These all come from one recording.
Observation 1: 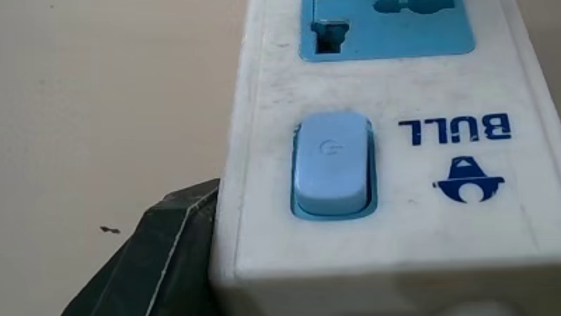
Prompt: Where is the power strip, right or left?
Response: right

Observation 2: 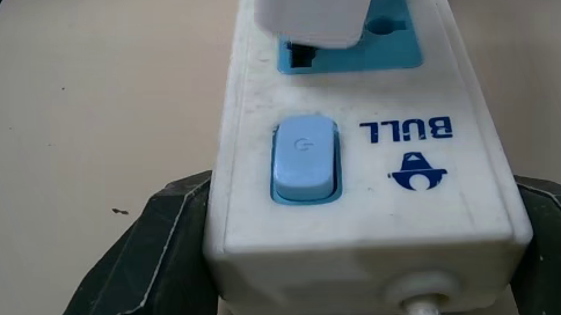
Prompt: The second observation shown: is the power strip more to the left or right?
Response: right

